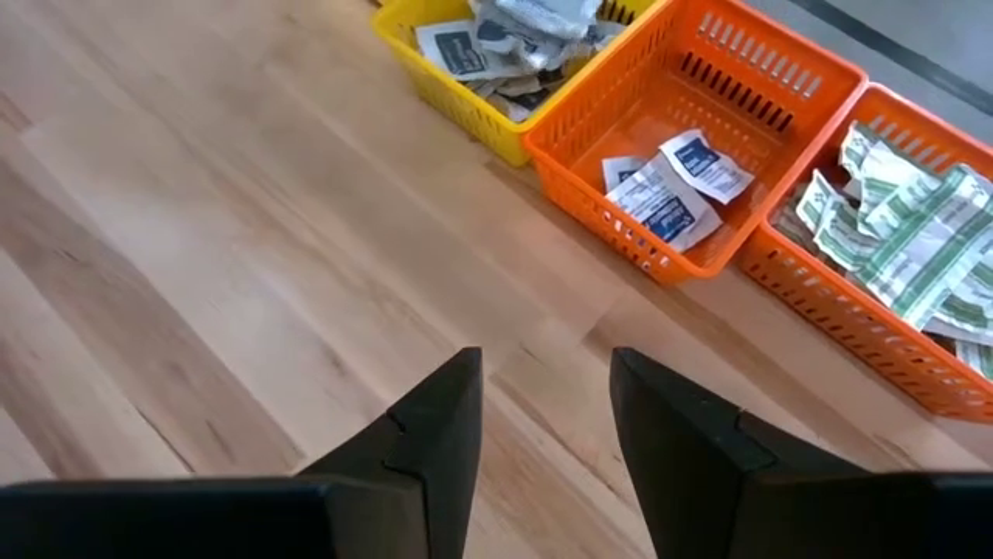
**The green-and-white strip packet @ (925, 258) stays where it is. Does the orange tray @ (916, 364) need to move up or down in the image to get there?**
Up.

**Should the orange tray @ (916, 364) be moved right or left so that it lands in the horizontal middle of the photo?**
Left.

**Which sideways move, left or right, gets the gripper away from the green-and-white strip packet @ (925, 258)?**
Left.

